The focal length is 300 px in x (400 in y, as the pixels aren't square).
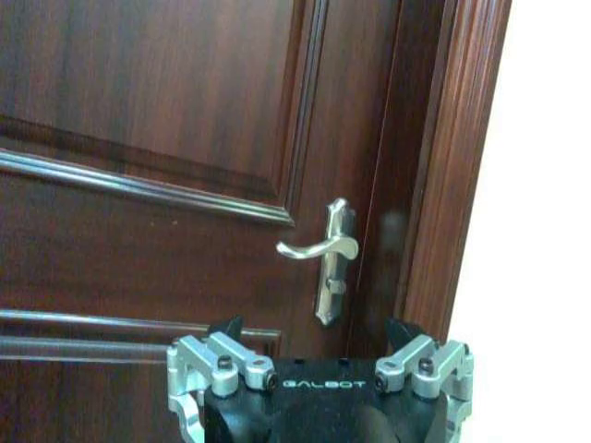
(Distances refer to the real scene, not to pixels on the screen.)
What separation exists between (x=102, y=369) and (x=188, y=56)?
310 mm

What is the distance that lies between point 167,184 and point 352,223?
0.251m

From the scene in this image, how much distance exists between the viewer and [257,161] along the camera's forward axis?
0.396 m

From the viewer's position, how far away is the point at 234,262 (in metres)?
0.402

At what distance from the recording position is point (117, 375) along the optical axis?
378mm

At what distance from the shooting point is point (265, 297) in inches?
16.55

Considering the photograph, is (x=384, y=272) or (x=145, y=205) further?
(x=384, y=272)

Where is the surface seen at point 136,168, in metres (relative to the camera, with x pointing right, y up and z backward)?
(-0.196, 0.051, -0.356)

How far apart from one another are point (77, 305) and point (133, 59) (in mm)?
228

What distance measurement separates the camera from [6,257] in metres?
0.330

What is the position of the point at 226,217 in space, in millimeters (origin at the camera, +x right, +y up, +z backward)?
(-96, 8, -392)

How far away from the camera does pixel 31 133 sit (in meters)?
0.323

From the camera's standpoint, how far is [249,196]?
40.0 cm

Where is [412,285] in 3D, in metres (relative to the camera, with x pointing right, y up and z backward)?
(0.137, -0.055, -0.363)

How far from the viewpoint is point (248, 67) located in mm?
379

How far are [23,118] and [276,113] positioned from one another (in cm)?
27.8

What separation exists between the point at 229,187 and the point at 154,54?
14.3 centimetres

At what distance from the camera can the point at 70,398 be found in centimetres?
36.6

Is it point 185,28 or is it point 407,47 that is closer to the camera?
point 185,28

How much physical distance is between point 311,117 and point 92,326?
0.341 m
